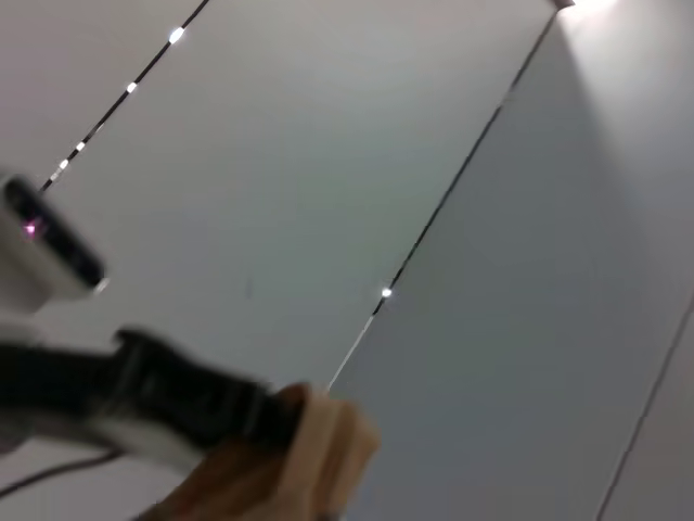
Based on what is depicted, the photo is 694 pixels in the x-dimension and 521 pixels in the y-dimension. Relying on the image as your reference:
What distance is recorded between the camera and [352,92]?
2.711 feet

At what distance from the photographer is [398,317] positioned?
78.9 centimetres

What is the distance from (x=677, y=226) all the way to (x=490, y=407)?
0.257 meters

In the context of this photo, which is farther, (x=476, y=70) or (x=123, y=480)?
(x=476, y=70)

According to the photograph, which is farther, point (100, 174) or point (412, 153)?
point (412, 153)

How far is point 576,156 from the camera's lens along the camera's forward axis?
0.797 metres

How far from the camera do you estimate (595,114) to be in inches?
32.48

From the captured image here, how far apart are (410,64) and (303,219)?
263mm

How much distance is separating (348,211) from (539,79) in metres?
0.337

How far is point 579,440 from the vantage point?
0.573 metres

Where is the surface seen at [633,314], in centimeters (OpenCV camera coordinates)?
(26.1, 4.9, 62.0)

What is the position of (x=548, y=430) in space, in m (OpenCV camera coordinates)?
(0.175, 0.152, 0.597)

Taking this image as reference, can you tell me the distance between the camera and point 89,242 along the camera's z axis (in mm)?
666

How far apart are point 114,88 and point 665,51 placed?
0.656 meters

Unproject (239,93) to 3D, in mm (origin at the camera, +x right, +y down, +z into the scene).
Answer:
(-131, -191, 750)

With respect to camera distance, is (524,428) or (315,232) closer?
(524,428)

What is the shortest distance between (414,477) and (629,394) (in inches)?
8.57

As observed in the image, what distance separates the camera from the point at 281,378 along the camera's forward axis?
78.0cm

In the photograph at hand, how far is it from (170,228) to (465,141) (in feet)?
1.396

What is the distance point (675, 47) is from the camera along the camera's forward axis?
0.824 m

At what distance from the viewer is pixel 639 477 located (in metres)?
0.523
